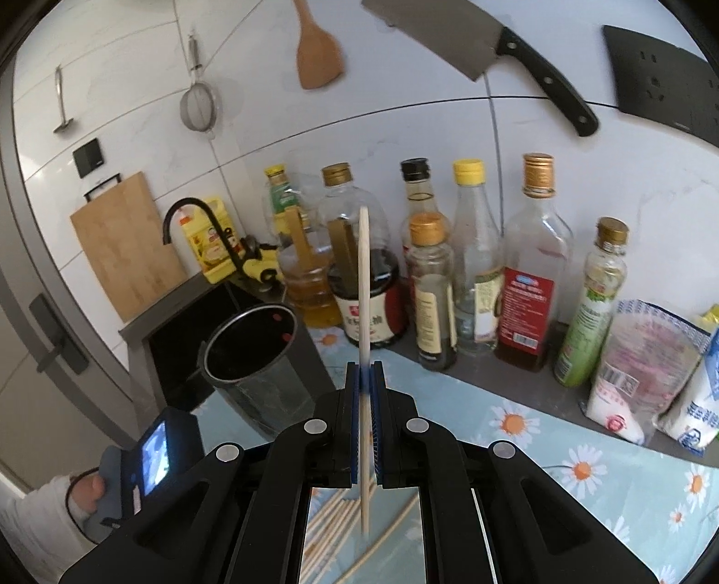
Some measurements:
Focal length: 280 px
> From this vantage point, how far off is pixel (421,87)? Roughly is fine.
26 centimetres, roughly.
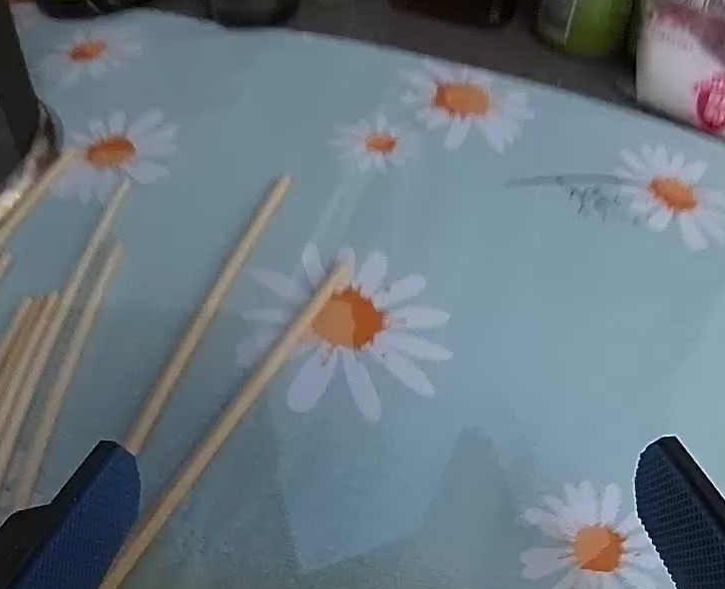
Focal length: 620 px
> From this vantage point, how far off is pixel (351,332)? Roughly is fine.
20 centimetres, roughly.
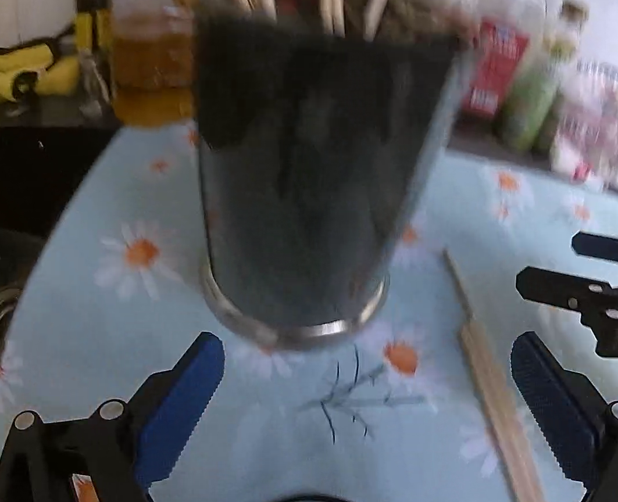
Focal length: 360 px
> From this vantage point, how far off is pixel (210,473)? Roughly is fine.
14 centimetres, roughly.
